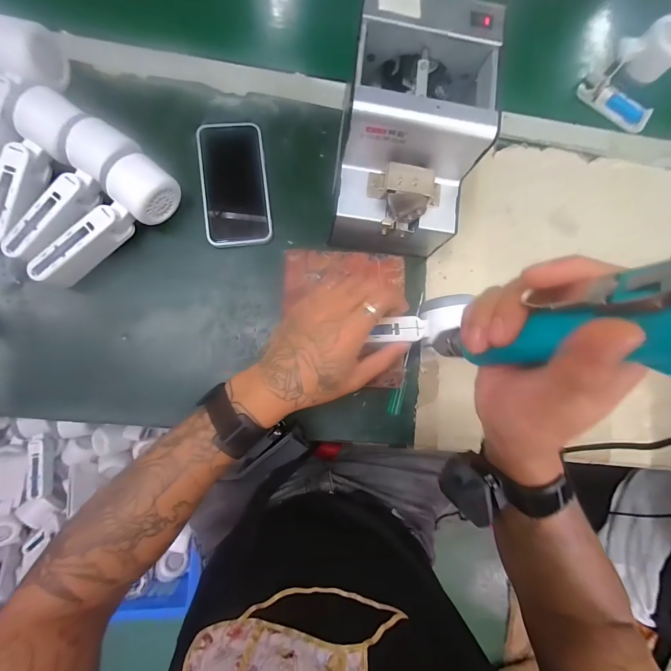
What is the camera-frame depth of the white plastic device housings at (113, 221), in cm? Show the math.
Edge pixels: (153, 161), (46, 284)
Physical size across the view: about 17.1 cm
Size in pixels = sqrt((153 - 46)^2 + (284 - 161)^2) = 163 px
Focal length: about 330 px
Distance from the camera = focal length * physical size / size in pixels = 330 * 17.1 / 163 = 34.6 cm
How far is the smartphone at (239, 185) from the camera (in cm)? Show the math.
Edge pixels: (228, 123), (241, 245)
Physical size across the view: about 14.3 cm
Size in pixels = sqrt((241 - 228)^2 + (245 - 123)^2) = 123 px
Distance from the camera = focal length * physical size / size in pixels = 330 * 14.3 / 123 = 38.4 cm
